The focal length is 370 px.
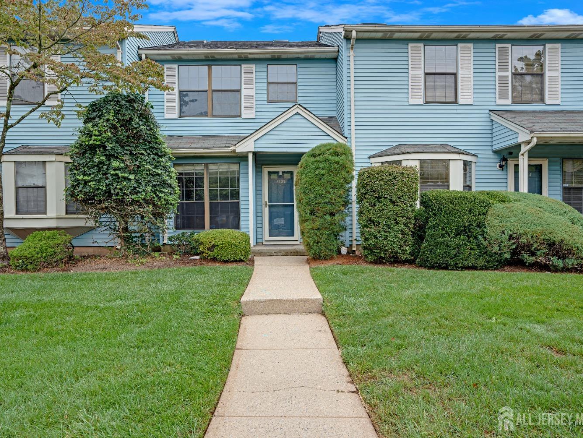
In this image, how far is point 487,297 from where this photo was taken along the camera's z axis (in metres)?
4.90

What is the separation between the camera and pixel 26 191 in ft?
29.0

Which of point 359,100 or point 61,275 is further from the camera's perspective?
point 359,100

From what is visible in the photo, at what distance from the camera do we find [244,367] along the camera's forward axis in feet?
10.4

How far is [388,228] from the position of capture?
7273 millimetres

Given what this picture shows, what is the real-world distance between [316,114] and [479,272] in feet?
20.0

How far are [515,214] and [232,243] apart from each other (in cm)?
553

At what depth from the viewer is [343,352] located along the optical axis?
3385 millimetres

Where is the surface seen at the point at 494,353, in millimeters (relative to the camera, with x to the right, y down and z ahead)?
(1747, 1155, 3221)

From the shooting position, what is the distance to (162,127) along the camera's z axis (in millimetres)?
9956

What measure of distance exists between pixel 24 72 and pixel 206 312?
600 cm

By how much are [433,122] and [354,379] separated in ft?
27.8

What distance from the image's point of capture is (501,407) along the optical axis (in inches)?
96.0

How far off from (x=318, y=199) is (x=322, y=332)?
376 centimetres

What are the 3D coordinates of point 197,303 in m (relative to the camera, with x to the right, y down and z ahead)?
(-1.23, 1.09, 4.70)

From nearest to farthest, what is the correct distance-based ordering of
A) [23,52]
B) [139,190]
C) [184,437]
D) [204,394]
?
[184,437]
[204,394]
[139,190]
[23,52]

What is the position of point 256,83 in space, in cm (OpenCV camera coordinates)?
(-98, -376, 1017)

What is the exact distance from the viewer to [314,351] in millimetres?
3549

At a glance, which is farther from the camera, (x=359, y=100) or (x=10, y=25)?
(x=359, y=100)

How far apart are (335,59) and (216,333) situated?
8.93 meters

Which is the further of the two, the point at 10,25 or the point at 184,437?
the point at 10,25

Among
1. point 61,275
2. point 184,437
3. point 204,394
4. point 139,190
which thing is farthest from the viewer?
point 139,190

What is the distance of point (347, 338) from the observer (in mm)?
3689
